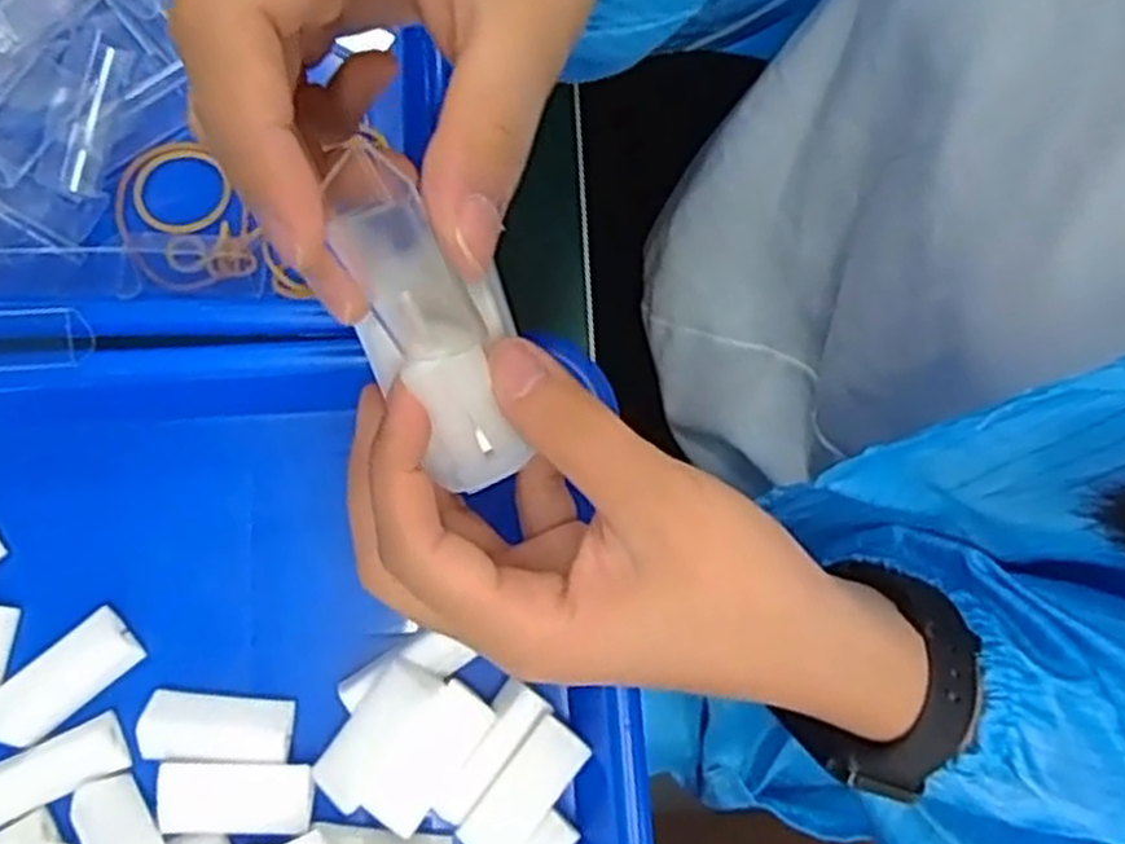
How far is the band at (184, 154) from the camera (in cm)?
34.9
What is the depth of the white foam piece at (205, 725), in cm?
30.2
